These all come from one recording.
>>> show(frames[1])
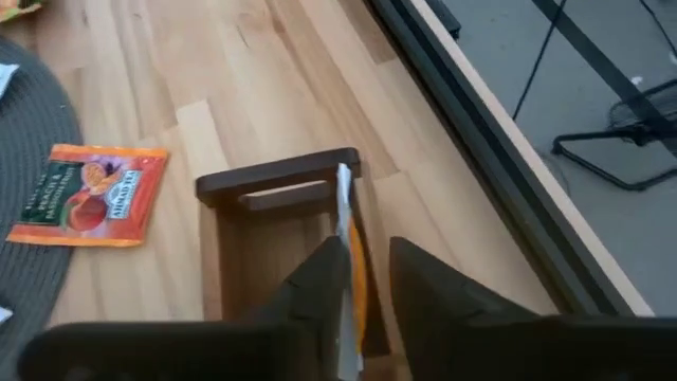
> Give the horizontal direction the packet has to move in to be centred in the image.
right
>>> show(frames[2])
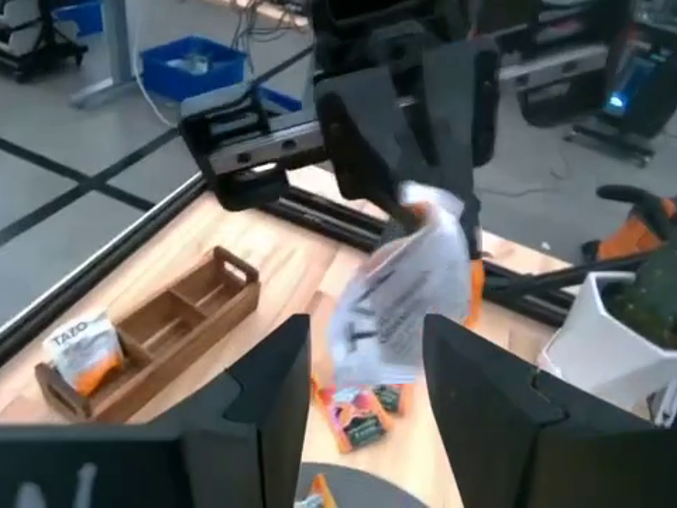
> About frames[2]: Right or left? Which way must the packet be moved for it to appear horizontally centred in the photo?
right
